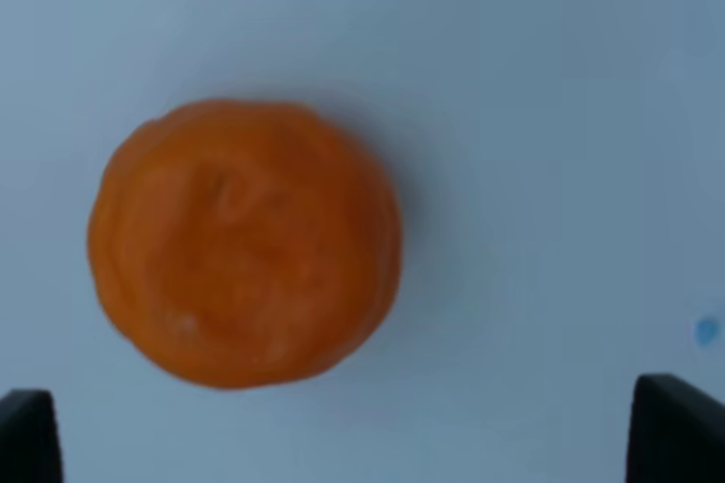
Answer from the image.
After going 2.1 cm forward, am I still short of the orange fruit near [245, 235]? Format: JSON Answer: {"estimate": true}
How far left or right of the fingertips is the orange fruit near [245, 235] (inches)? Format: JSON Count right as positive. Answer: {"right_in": -0.8}
